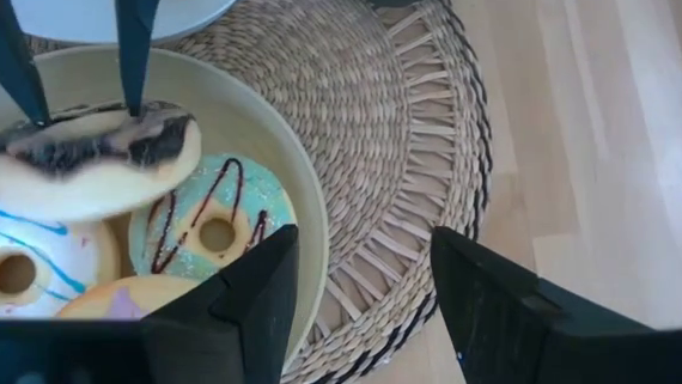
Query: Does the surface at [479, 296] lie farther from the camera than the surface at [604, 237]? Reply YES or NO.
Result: NO
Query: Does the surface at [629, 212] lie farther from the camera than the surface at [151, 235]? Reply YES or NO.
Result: YES
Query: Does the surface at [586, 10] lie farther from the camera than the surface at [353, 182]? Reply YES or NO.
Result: YES
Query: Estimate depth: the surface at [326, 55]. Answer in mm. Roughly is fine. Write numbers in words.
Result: two hundred fifty-eight millimetres
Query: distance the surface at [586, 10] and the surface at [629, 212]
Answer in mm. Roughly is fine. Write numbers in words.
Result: one hundred seventy-nine millimetres
